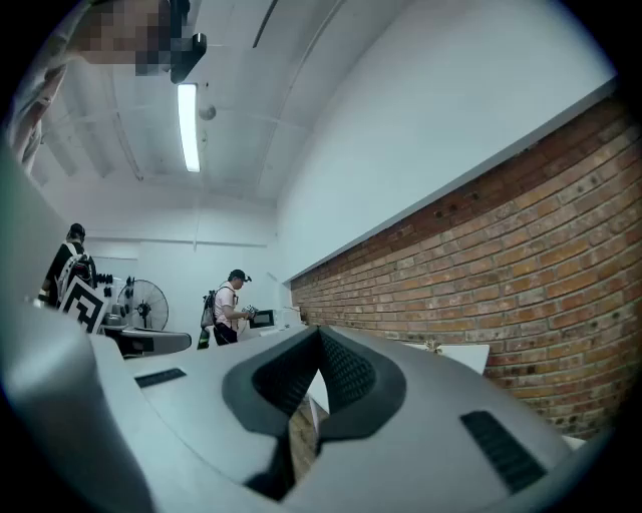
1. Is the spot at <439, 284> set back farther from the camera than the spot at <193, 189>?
No.
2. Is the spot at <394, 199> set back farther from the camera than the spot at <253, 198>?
No.
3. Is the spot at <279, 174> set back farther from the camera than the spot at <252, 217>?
No.
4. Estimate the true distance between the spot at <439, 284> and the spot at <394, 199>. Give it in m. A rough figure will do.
0.5 m.
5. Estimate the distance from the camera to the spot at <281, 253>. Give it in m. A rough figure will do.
2.5 m.
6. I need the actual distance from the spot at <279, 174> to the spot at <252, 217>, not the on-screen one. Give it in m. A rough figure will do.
1.0 m.
